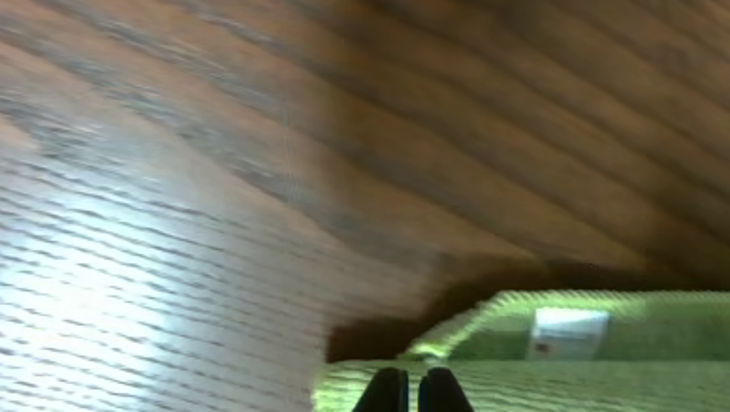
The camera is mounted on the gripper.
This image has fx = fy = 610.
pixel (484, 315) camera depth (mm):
158
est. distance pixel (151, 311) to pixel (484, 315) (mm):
85
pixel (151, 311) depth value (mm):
161
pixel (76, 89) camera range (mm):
145
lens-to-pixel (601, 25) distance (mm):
155
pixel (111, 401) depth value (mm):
166
